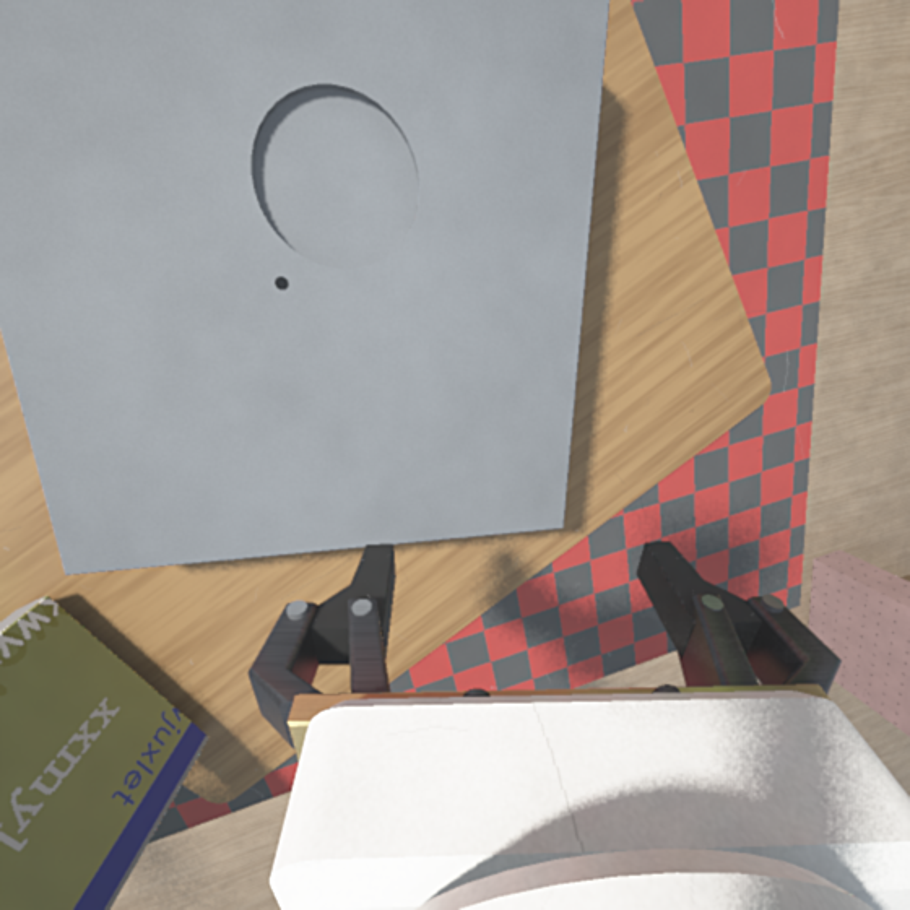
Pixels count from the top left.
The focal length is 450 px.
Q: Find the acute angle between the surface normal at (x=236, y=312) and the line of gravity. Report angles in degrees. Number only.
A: 0
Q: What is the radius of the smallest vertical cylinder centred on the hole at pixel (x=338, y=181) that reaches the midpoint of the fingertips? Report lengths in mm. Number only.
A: 117
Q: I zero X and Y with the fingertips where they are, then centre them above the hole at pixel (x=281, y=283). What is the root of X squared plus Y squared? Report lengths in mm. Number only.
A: 102
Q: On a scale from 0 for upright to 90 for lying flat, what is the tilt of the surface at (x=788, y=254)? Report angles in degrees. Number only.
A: 90
